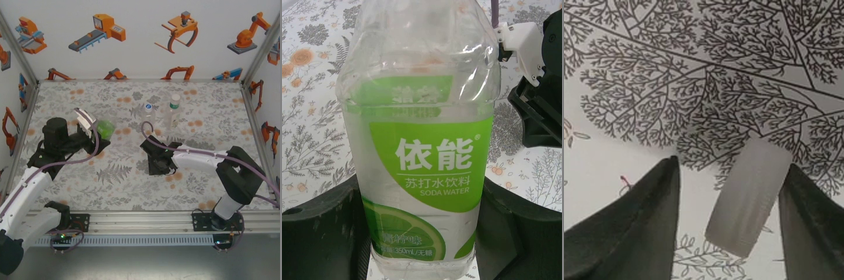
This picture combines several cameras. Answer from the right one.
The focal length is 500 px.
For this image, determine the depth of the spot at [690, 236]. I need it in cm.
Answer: 17.4 cm.
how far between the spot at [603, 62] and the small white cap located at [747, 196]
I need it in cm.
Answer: 5.5 cm.
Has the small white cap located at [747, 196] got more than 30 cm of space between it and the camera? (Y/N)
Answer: N.
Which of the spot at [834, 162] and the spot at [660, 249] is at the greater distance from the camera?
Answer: The spot at [834, 162].
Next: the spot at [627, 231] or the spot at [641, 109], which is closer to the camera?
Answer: The spot at [627, 231].
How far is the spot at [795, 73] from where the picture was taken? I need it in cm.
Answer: 13.3 cm.
